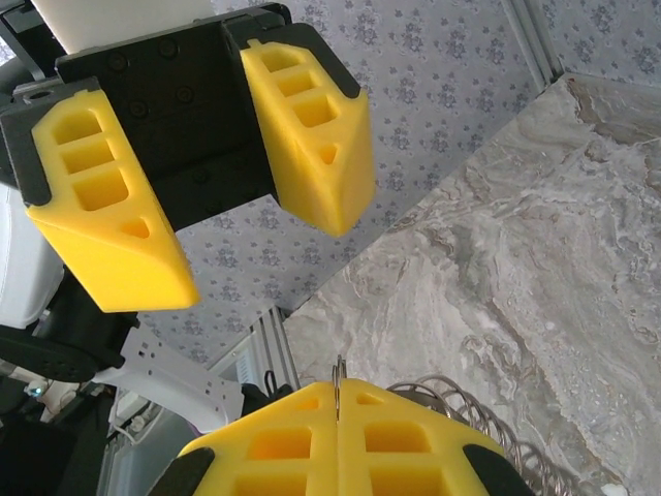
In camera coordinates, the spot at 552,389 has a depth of 44.6 cm.
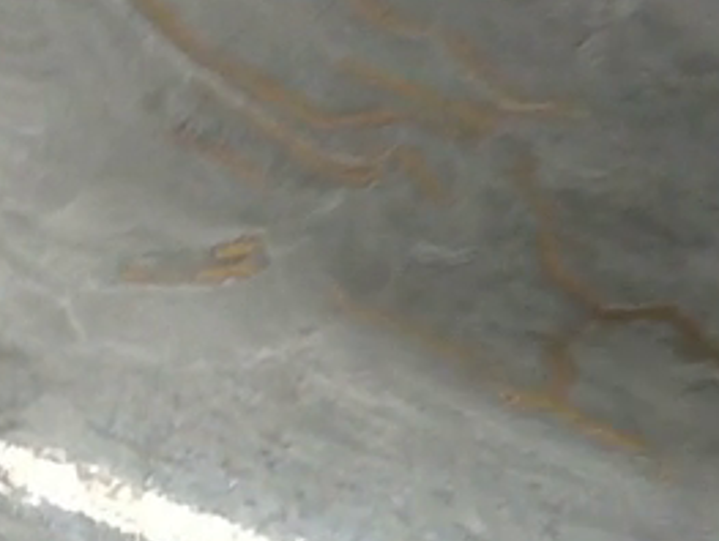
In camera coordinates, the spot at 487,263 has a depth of 14.5 cm.
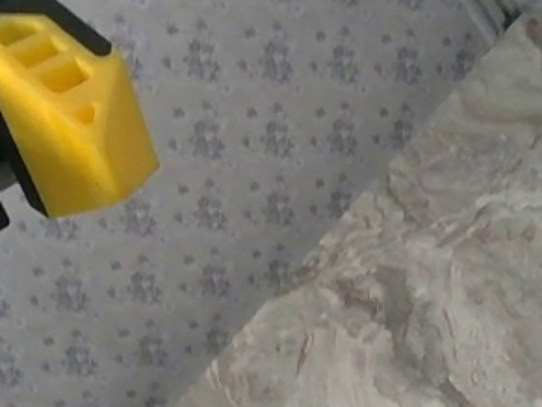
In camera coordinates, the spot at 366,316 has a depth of 71.2 cm.
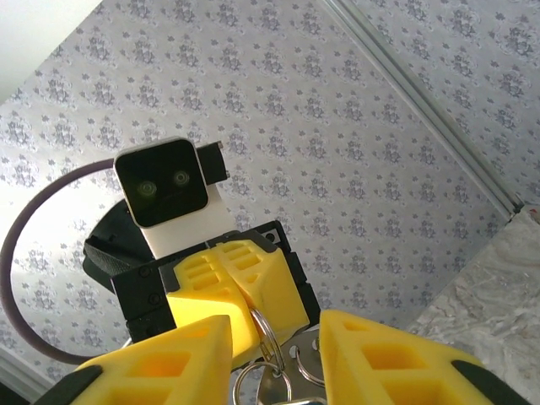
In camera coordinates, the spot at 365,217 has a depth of 75.6 cm.
